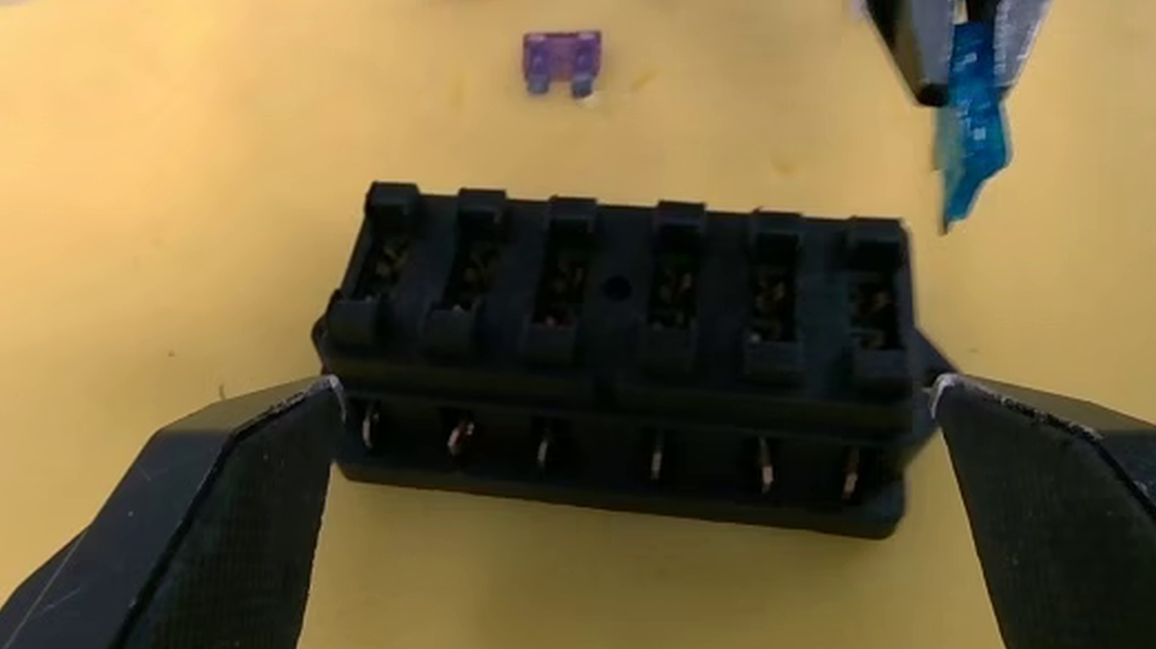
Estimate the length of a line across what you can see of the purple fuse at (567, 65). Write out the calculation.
Physical size ≈ 1.8 cm
Opposite edges: (523, 65), (601, 65)
Apparent size = 601 - 523 = 78 px
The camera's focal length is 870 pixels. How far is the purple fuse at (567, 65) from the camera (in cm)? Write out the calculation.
Distance from the camera = focal length · physical size / apparent size = 870 · 1.8 / 78 = 20.1 cm
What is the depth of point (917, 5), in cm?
10.2
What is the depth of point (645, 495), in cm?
14.1
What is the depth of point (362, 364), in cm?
13.3
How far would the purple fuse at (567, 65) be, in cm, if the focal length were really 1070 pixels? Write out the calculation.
Distance from the camera = focal length · physical size / apparent size = 1070 · 1.8 / 78 = 24.7 cm
